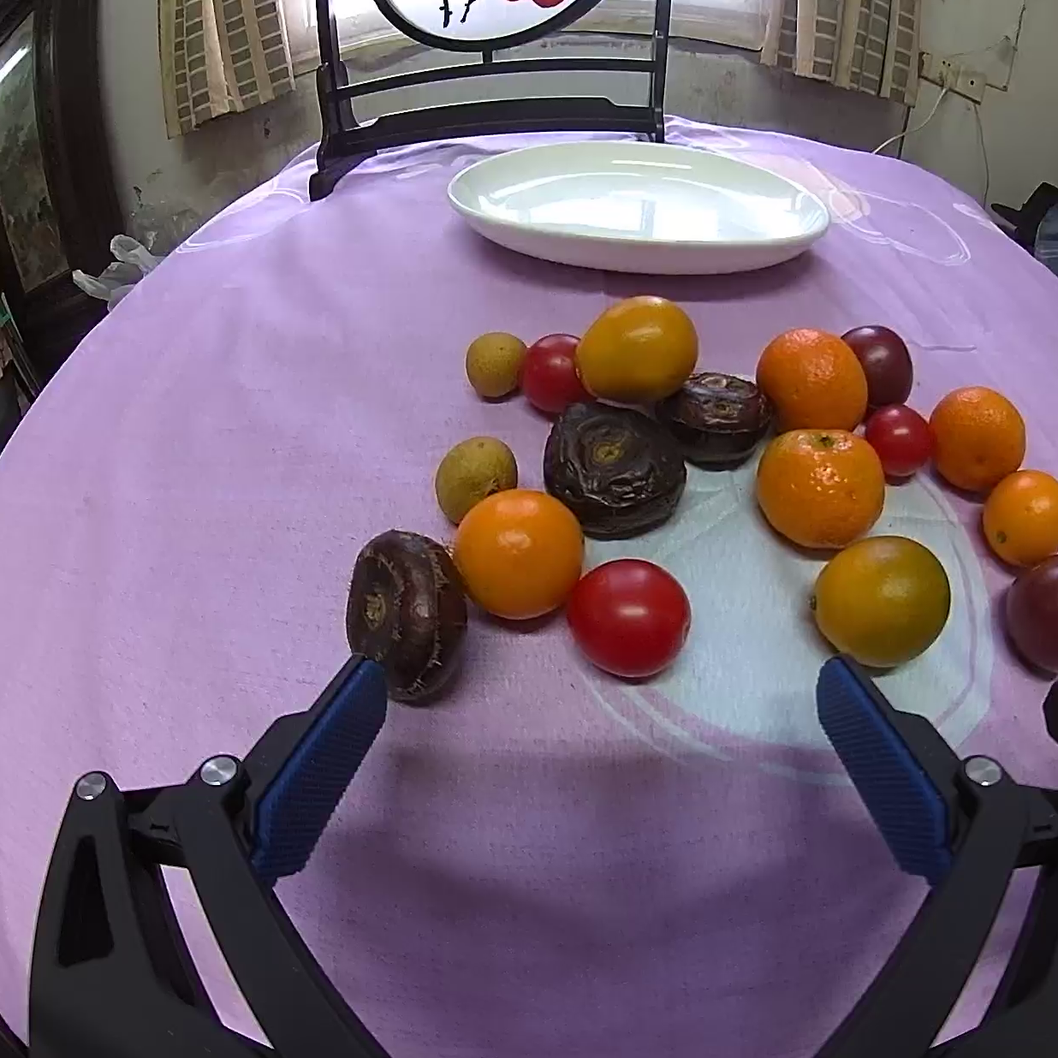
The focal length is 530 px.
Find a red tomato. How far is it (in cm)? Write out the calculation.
Location: (629, 613)
Opposite edges: (575, 590), (683, 644)
Span in the image = sqrt((683 - 575)^2 + (644 - 590)^2) = 121 px
Actual span: about 3.0 cm
Distance from the camera = focal length * actual span / span in the image = 530 * 3.0 / 121 = 13.1 cm
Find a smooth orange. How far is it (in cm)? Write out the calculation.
Location: (520, 543)
Opposite edges: (453, 554), (582, 554)
Span in the image = 582 - 453 = 129 px
Actual span: about 3.3 cm
Distance from the camera = focal length * actual span / span in the image = 530 * 3.3 / 129 = 13.6 cm
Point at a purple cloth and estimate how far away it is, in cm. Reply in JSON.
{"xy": [562, 860], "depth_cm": 10.7}
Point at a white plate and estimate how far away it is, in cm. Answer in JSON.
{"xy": [596, 203], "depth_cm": 33.6}
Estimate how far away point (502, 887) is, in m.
0.102
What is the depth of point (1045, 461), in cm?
19.9
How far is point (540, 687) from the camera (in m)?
0.135
